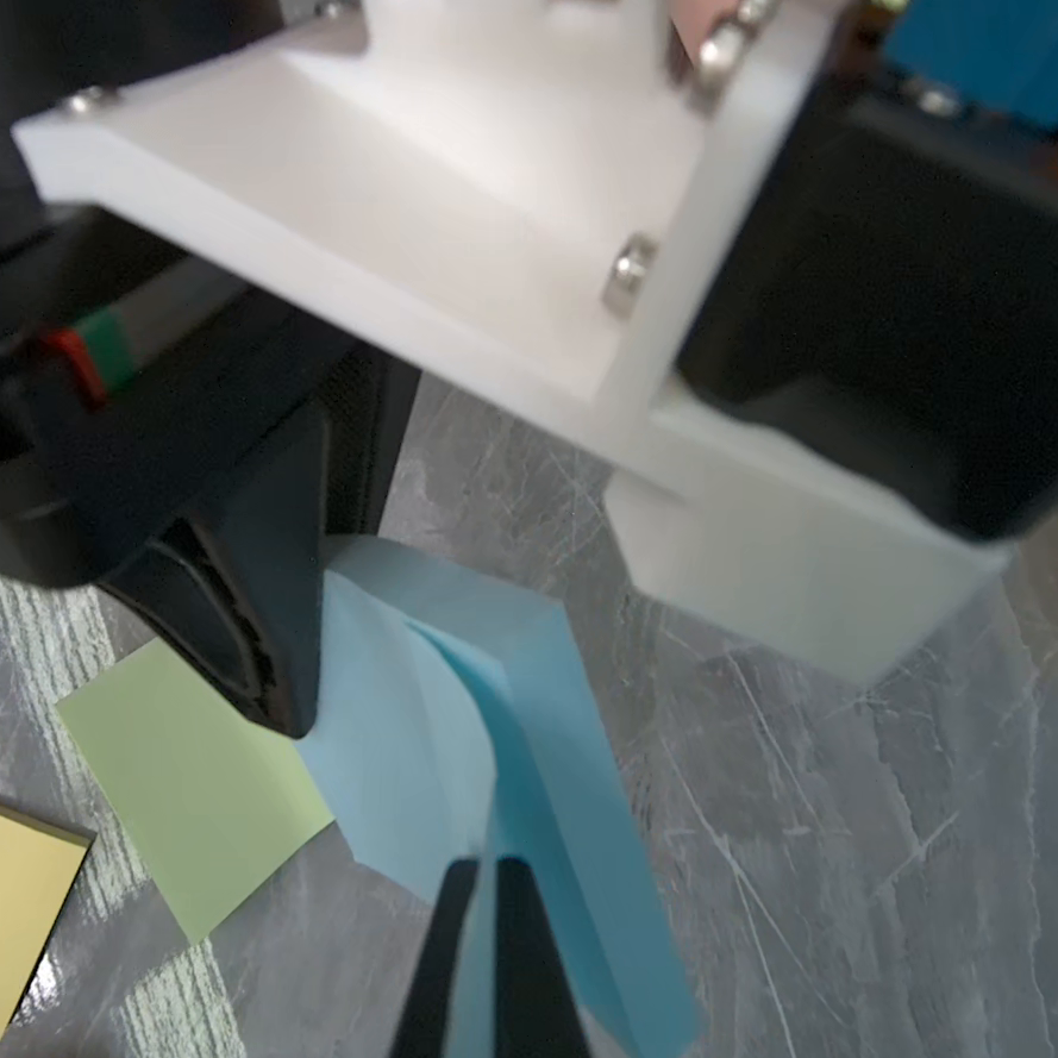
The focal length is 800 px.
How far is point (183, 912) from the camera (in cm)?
23.2
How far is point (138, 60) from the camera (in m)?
0.08
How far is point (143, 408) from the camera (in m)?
0.08
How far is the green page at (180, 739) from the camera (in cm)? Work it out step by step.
Real size: about 7.6 cm
Endpoints: (131, 656), (263, 881)
Size in the image = sqrt((263 - 131)^2 + (881 - 656)^2) = 261 px
Distance = focal length * real size / size in the image = 800 * 7.6 / 261 = 23.3 cm
